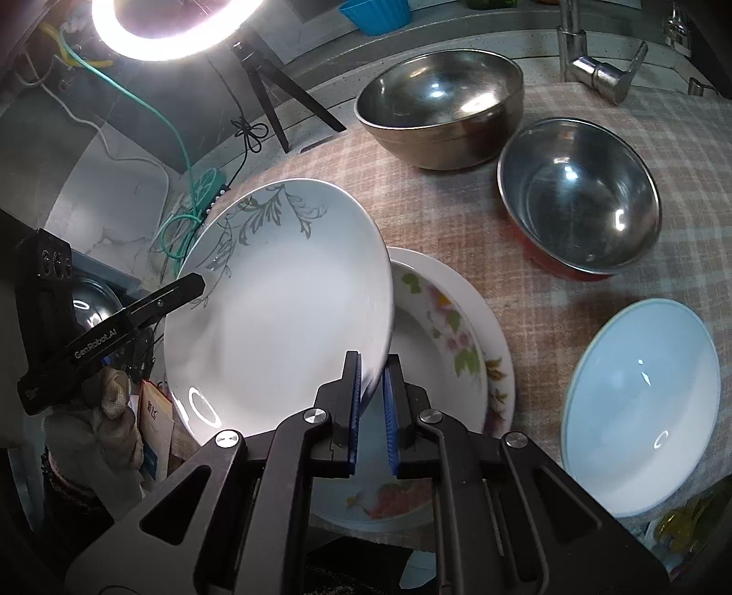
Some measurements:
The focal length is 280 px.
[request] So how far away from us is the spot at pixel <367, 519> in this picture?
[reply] 13.5 centimetres
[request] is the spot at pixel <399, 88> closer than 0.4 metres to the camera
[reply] yes
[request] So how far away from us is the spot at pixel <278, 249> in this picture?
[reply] 19.0 centimetres
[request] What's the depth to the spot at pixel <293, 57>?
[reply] 40.4 centimetres
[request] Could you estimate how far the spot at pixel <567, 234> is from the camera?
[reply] 15.7 centimetres
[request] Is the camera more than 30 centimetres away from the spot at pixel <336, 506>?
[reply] no
